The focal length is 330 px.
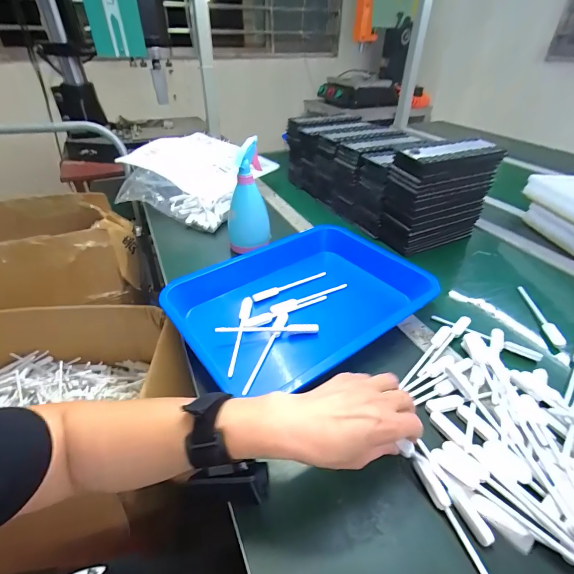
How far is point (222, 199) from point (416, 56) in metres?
1.264

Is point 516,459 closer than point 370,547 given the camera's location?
No

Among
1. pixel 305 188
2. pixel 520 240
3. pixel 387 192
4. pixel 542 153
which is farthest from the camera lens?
pixel 542 153

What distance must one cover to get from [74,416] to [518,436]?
1.443ft

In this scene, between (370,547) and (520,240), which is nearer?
(370,547)

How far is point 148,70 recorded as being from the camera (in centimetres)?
127.1

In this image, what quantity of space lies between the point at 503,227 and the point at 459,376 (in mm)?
519

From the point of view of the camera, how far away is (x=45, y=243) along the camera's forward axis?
2.432 feet

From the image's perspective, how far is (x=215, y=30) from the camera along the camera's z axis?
1.884 meters

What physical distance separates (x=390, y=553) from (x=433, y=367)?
0.212 metres

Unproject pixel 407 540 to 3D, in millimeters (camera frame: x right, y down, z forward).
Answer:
(107, 223, 287)

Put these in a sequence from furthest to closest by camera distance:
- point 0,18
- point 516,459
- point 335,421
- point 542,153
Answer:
point 0,18
point 542,153
point 516,459
point 335,421

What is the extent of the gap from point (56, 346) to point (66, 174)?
0.709 metres

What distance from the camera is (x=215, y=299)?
0.534 metres

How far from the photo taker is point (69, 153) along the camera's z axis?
1240 millimetres

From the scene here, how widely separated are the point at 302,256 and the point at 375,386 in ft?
1.176

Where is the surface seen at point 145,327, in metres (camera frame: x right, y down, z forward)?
(-0.346, 0.100, 0.798)

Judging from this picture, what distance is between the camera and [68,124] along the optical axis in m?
1.008

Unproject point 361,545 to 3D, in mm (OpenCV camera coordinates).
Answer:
(65, 225, 284)

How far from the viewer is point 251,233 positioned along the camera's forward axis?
2.253ft

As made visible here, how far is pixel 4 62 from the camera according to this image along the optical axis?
160.2cm

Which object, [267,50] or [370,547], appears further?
[267,50]

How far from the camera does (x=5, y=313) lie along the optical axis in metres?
0.734
